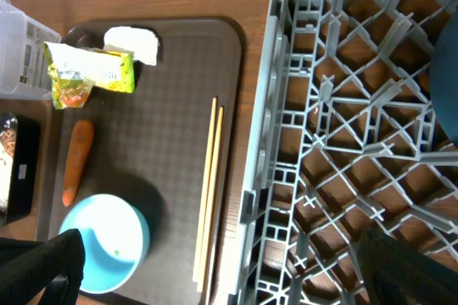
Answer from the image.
**Question:** Is the target, the orange carrot at pixel (82, 138), left or right of where the fingers are?
**Answer:** left

**Question:** What's the approach-axis offset to the brown serving tray at pixel (144, 168) from the fingertips?
**Answer:** 27.2 cm

**Question:** Which way should the end effector shift to line up with the brown serving tray at pixel (144, 168), left or right?
**Answer:** left

**Question:** What distance is the orange carrot at pixel (82, 138) from the camera at?
**Answer:** 39.7 cm

